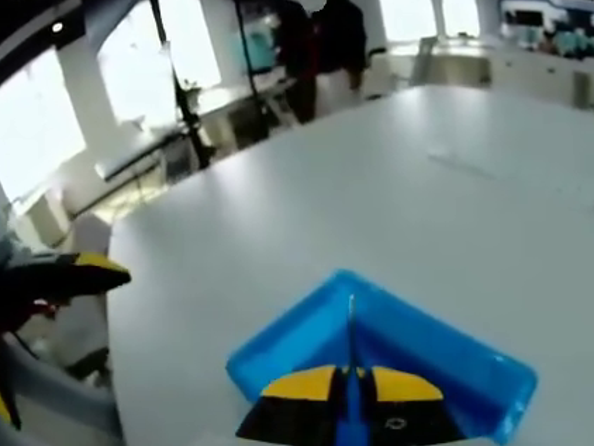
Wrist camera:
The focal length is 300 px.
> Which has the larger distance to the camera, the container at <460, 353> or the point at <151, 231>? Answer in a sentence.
The point at <151, 231> is deeper.
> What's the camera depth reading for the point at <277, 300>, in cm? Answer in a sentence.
The camera is 31.0 centimetres from the point at <277, 300>.
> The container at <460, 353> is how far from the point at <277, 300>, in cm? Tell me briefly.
Roughly 19.5 centimetres.
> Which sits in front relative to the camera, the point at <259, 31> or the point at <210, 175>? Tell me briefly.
Closer: the point at <210, 175>
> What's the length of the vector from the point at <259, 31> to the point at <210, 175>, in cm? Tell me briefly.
144.4 centimetres or so.
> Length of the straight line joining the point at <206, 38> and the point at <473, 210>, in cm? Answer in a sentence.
My estimate is 419.4 centimetres.
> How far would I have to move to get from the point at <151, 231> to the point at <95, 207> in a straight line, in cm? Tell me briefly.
Straight line: 389.4 centimetres.
